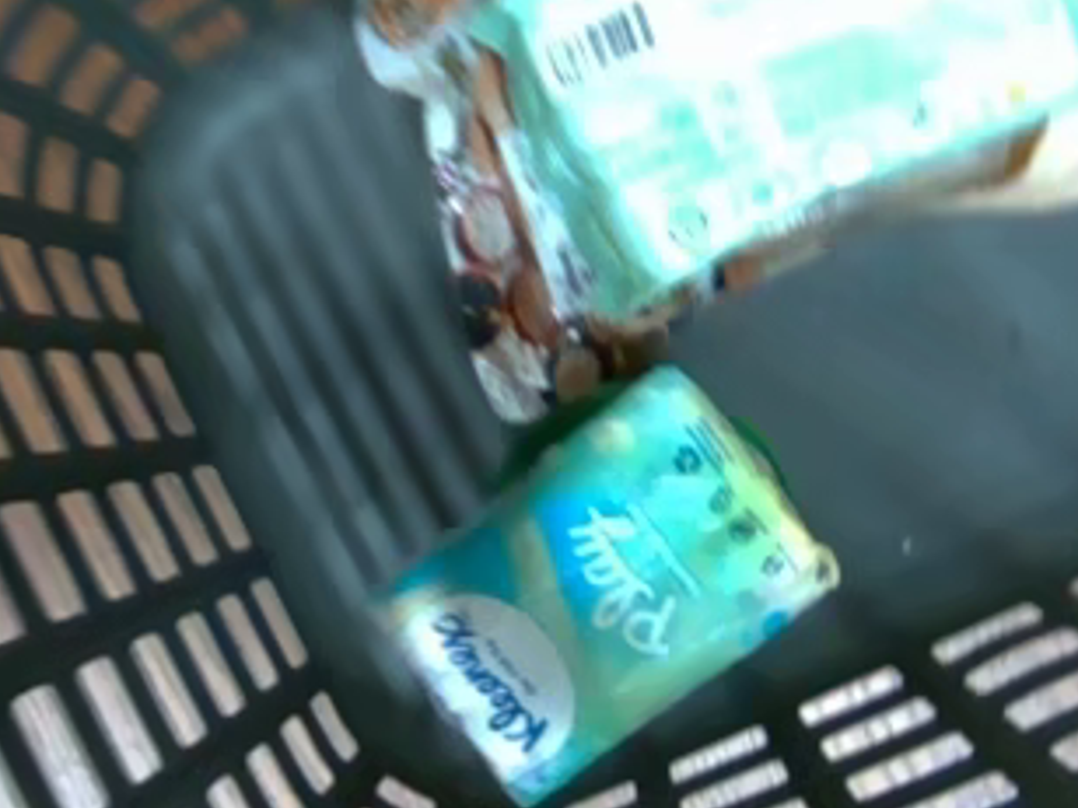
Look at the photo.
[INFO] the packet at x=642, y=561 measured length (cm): 7.6
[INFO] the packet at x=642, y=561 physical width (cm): 4.9
